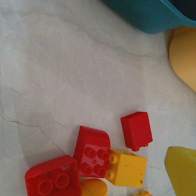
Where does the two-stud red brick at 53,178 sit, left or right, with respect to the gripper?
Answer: The answer is left.
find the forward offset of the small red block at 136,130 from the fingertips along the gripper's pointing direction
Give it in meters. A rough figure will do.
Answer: Still 0.09 meters.
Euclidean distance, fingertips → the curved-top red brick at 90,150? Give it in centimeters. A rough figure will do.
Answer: About 8 centimeters from the curved-top red brick at 90,150.
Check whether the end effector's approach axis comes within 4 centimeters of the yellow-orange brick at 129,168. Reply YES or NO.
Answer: NO
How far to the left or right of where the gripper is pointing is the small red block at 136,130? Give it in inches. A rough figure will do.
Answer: It comes to 3 inches right.
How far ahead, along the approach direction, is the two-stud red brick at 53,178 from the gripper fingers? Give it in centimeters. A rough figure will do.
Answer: Around 4 centimeters to go.
